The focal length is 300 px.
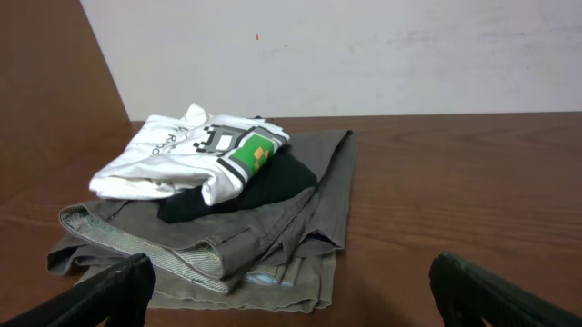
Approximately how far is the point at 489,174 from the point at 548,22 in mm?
293

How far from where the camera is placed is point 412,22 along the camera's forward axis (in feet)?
1.654

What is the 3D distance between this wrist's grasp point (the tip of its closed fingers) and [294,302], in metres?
0.172

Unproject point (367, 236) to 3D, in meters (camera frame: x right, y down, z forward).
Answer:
(0.082, 0.080, 0.325)

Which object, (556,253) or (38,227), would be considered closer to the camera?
(556,253)

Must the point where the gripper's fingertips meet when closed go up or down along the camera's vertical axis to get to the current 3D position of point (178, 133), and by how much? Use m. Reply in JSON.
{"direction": "up", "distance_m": 0.075}

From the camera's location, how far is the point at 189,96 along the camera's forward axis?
0.654 metres

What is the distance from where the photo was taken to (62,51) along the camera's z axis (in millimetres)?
548

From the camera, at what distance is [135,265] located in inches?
3.35

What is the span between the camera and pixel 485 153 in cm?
44.4

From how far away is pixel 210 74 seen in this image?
24.29 inches

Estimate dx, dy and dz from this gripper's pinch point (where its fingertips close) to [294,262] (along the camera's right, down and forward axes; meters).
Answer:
(0.001, 0.061, 0.188)

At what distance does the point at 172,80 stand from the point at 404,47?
477mm

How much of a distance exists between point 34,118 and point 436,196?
650 millimetres

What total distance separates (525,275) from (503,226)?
0.209 ft

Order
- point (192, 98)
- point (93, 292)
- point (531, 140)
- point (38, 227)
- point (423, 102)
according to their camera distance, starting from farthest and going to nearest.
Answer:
point (192, 98) > point (423, 102) > point (531, 140) > point (38, 227) > point (93, 292)

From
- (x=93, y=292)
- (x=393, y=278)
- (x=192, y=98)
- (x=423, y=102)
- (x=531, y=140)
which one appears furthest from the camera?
(x=192, y=98)

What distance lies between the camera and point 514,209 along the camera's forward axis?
13.30 inches

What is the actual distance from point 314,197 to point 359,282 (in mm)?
104

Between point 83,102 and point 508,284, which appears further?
point 83,102

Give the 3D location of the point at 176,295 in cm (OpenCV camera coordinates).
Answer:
(-10.8, 12.2, 27.0)

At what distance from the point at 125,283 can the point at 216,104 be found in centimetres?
60.8

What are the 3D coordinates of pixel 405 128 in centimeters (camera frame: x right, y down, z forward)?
(20.4, -6.5, 53.9)

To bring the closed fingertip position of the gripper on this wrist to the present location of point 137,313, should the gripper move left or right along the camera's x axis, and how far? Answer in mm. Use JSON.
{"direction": "left", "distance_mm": 45}

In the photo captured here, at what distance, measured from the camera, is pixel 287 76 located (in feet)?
1.943

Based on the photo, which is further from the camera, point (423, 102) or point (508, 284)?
point (423, 102)

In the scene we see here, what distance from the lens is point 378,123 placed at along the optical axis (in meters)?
0.565
